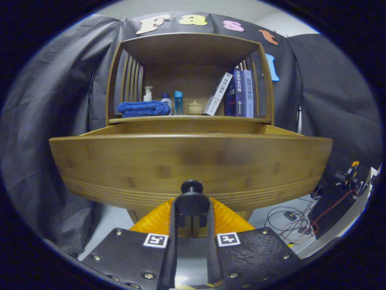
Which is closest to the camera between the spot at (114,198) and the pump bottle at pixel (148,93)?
the spot at (114,198)
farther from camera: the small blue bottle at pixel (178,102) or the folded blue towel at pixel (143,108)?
the small blue bottle
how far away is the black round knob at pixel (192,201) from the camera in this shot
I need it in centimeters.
about 11.9 cm
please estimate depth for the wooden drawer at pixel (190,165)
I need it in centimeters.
about 15.2 cm
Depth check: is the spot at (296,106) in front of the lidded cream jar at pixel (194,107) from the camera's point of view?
no
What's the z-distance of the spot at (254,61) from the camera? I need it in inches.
about 17.7 in
